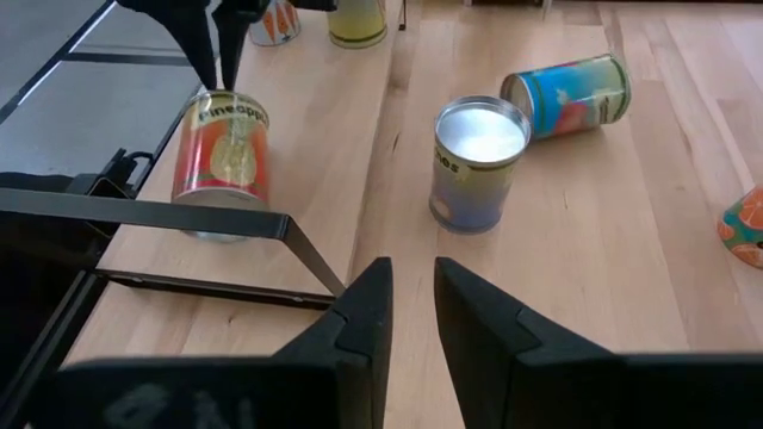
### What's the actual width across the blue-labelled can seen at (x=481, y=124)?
around 0.056 m

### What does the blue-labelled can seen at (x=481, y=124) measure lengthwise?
around 0.113 m

